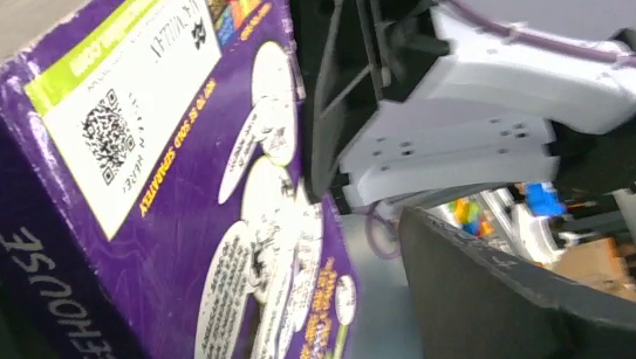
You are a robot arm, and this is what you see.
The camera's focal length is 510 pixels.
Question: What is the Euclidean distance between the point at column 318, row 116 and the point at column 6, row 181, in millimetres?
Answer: 144

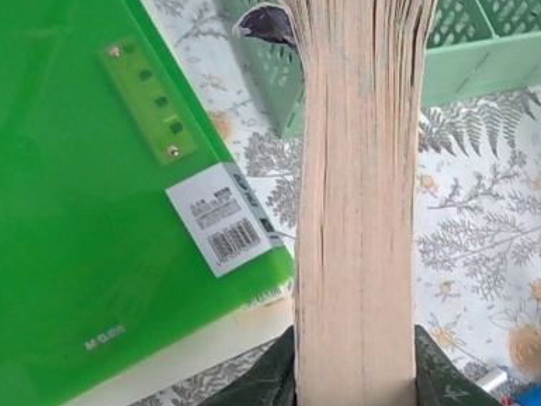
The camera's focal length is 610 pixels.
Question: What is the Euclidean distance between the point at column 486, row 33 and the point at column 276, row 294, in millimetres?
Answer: 262

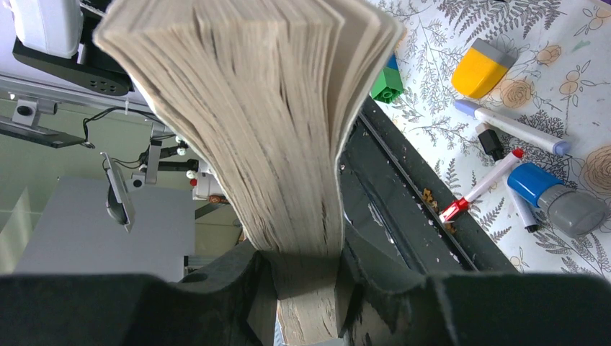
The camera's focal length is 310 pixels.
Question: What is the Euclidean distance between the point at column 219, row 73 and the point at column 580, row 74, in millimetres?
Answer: 312

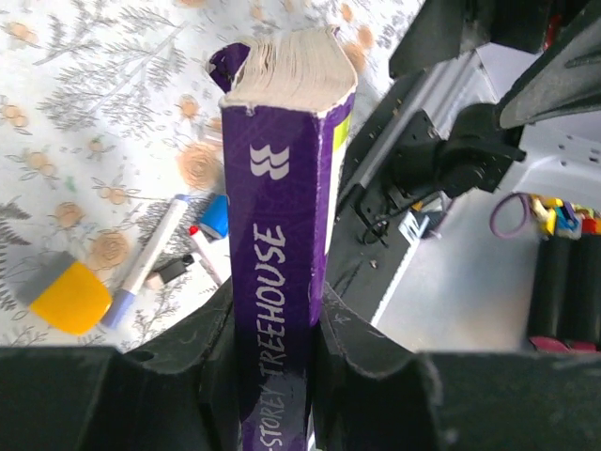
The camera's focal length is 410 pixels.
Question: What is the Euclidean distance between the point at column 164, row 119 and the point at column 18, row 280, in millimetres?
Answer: 170

